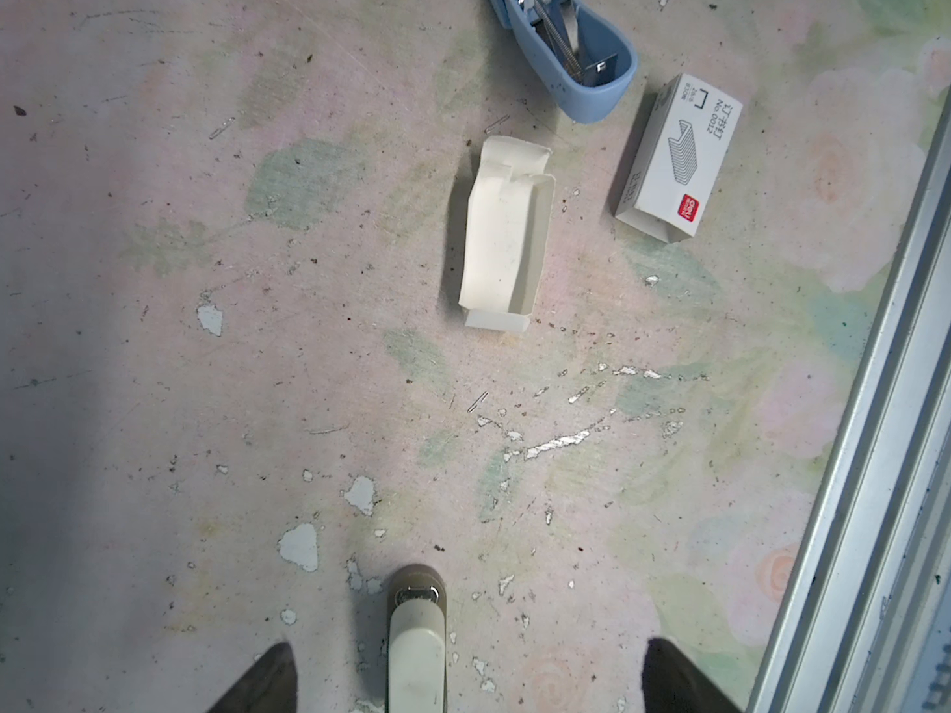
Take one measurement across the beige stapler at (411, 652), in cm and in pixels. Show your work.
Real size ~ 2.4 cm
Opposite edges: (387, 652), (446, 653)
Size in the image = sqrt((446 - 387)**2 + (653 - 652)**2) = 59 px
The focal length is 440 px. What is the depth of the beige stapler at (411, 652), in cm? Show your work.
Distance = focal length * real size / size in the image = 440 * 2.4 / 59 = 17.9 cm
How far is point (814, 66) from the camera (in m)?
0.20
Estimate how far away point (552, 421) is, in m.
0.21
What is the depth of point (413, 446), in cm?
20.0
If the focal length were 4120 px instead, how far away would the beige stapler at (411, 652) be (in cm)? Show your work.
Distance = focal length * real size / size in the image = 4120 * 2.4 / 59 = 167.6 cm
